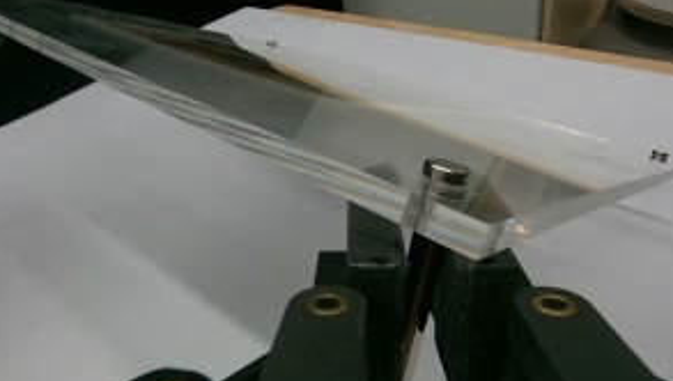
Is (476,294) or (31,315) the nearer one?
(476,294)

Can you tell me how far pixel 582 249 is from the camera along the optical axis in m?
0.257

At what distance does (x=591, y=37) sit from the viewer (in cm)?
162.2

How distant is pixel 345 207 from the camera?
0.320 m

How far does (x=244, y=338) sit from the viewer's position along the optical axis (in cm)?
25.5

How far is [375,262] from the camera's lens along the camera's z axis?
8.0cm

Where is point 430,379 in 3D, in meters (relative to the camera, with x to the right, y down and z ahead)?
(0.042, 0.084, 0.218)

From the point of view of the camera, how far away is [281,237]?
0.309 m

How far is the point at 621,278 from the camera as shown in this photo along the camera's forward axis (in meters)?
0.238

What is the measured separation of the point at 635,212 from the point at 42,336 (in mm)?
335

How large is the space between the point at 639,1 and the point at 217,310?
178.3cm

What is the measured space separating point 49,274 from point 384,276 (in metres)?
0.306

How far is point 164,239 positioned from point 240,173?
0.246 ft

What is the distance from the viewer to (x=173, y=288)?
29.2 cm

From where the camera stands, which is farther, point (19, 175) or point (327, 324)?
point (19, 175)

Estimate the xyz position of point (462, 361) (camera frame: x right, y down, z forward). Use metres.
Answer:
(0.020, 0.028, 0.079)

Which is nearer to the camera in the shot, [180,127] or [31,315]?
[31,315]

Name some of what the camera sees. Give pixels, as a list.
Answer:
- metal caps (444, 173)
